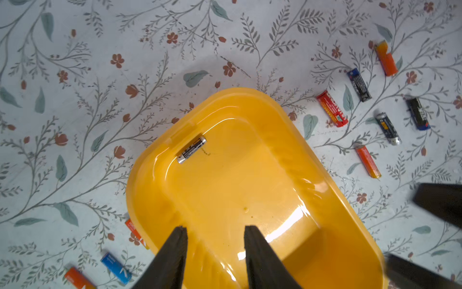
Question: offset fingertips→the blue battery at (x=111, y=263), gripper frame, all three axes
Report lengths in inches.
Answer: 5.3 to the left, then 5.0 down, then 2.1 forward

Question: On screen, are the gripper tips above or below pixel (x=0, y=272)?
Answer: above

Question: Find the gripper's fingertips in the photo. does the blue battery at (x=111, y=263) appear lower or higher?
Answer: lower

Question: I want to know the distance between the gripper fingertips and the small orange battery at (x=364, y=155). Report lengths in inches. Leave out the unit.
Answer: 8.6

